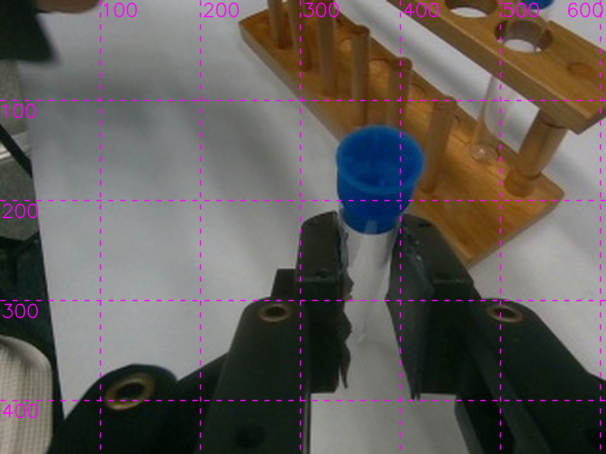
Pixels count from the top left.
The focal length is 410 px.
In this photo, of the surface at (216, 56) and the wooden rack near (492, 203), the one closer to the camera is the wooden rack near (492, 203).
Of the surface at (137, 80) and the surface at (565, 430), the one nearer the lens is the surface at (565, 430).
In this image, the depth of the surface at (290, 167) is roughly 9.8 in.
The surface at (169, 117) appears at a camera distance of 11.1 in.
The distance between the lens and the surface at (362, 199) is 2.8 in.
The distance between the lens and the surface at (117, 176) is 10.1 in.
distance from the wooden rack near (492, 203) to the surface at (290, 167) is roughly 4.5 in
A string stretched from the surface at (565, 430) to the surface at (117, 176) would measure 10.3 in.
